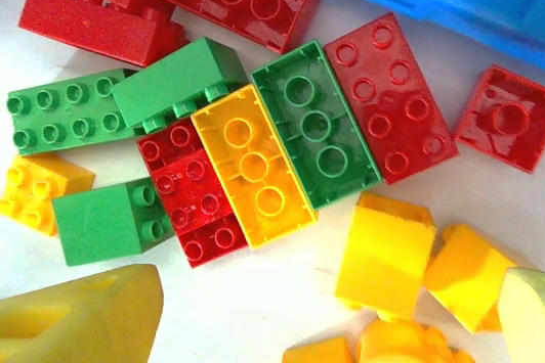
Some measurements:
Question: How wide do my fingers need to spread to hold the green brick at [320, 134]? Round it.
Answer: 3 centimetres

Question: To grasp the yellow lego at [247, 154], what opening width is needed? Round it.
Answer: 3 centimetres

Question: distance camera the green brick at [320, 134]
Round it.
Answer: 17 centimetres

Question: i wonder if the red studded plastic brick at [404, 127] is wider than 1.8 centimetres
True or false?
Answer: True

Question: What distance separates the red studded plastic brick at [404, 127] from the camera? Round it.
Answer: 16 centimetres

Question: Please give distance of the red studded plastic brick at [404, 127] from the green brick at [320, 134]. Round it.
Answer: 3 centimetres

